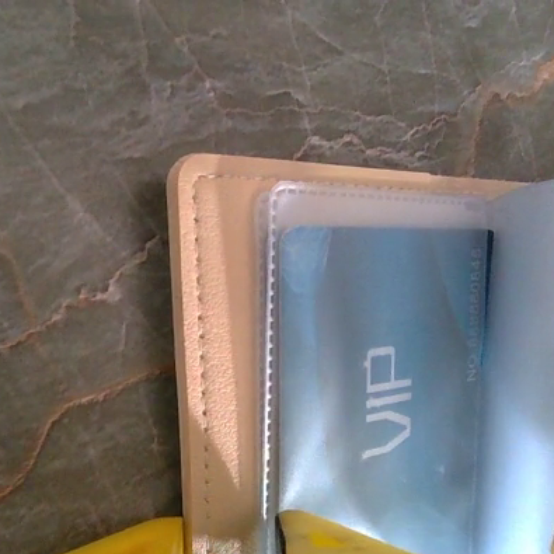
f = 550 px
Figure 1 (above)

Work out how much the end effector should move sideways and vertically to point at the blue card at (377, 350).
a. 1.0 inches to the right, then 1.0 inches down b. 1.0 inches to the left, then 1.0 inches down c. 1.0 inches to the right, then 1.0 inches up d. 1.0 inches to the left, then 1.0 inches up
c
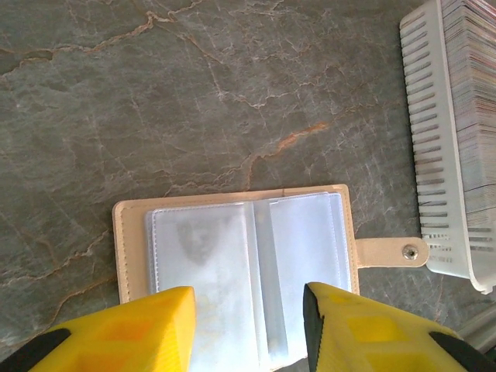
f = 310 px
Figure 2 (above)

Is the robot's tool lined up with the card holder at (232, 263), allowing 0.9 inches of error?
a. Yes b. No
b
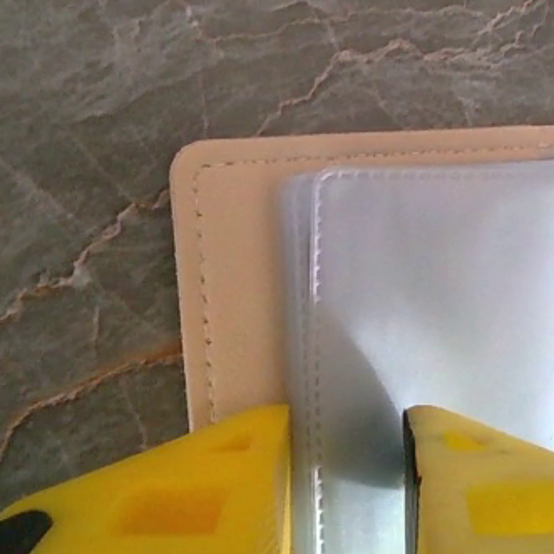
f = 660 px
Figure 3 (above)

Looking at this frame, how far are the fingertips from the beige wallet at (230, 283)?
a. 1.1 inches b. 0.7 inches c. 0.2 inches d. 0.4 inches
a
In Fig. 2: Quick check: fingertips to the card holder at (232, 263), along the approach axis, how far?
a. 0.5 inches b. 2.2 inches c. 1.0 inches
b
